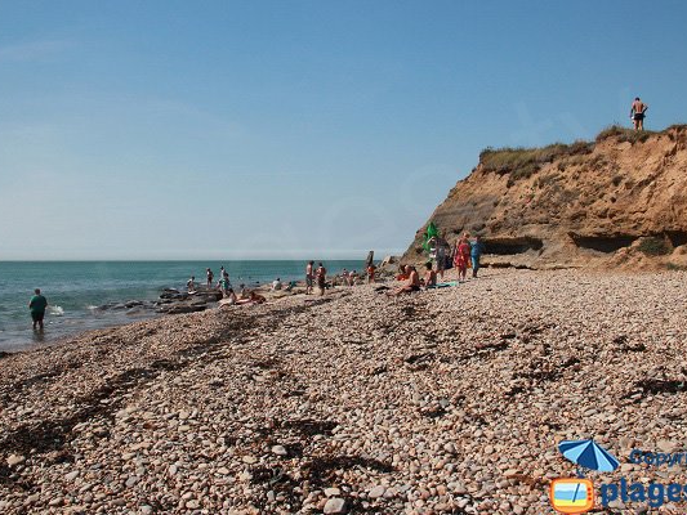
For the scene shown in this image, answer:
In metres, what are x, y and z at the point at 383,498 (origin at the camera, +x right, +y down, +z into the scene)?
(0.52, 3.12, 6.57)

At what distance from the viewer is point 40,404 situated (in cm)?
1197

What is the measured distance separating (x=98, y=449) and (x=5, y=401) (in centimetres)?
563

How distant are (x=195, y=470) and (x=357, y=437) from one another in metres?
2.58

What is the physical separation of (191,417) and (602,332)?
30.3 ft

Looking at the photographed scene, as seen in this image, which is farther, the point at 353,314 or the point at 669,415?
the point at 353,314

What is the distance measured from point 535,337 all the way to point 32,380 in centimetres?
1391

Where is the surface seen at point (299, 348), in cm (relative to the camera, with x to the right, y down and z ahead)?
(-124, 258, 1447)

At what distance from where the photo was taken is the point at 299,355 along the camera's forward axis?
44.7 ft

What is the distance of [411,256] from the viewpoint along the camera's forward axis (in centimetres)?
3998

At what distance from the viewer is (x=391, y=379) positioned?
10905mm

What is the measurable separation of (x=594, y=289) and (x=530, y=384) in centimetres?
958

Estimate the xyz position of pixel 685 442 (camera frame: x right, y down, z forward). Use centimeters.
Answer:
(451, 244, 668)

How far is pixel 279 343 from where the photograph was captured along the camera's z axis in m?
15.3

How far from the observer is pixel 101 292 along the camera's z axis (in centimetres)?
6085

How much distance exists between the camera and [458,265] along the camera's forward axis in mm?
24810

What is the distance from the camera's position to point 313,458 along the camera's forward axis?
7812 mm

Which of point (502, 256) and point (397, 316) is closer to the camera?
point (397, 316)

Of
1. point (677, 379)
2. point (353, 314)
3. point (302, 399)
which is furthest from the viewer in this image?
point (353, 314)

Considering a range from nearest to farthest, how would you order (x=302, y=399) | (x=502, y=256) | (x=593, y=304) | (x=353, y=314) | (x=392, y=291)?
(x=302, y=399)
(x=593, y=304)
(x=353, y=314)
(x=392, y=291)
(x=502, y=256)

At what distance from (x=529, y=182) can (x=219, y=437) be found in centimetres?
2830

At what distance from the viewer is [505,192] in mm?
33718

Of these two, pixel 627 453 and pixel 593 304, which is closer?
pixel 627 453
